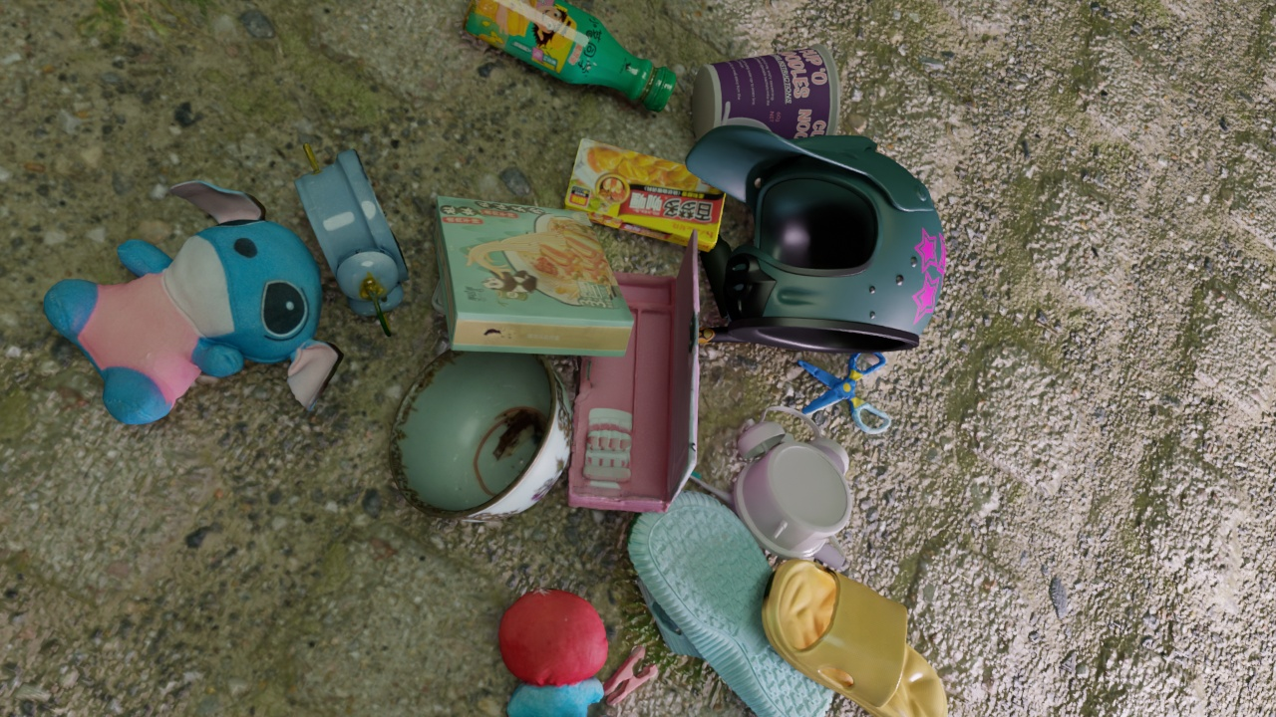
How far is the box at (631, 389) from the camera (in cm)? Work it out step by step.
Opposite edges: (695, 235), (574, 507)
True size across the view ~ 25.6 cm
Size in the image = sqrt((695 - 574)**2 + (507 - 235)**2) = 298 px
Focal length ~ 910 px
Distance = focal length * true size / size in the image = 910 * 25.6 / 298 = 78.2 cm
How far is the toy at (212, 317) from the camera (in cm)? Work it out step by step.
Opposite edges: (44, 302), (321, 302)
True size across the view ~ 21.7 cm
Size in the image = 321 - 44 = 277 px
Distance = focal length * true size / size in the image = 910 * 21.7 / 277 = 71.3 cm
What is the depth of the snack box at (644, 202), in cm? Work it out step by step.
Opposite edges: (571, 175), (722, 216)
True size across the view ~ 15.4 cm
Size in the image = sqrt((722 - 571)**2 + (216 - 175)**2) = 156 px
Distance = focal length * true size / size in the image = 910 * 15.4 / 156 = 89.8 cm
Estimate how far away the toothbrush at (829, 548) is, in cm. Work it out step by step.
Opposite edges: (688, 479), (845, 556)
True size across the view ~ 17.0 cm
Size in the image = sqrt((845 - 688)**2 + (556 - 479)**2) = 175 px
Distance = focal length * true size / size in the image = 910 * 17.0 / 175 = 88.4 cm
